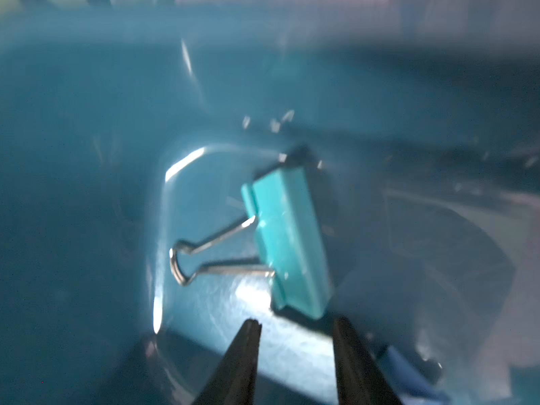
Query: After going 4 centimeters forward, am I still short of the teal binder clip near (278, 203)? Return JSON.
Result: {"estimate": false}
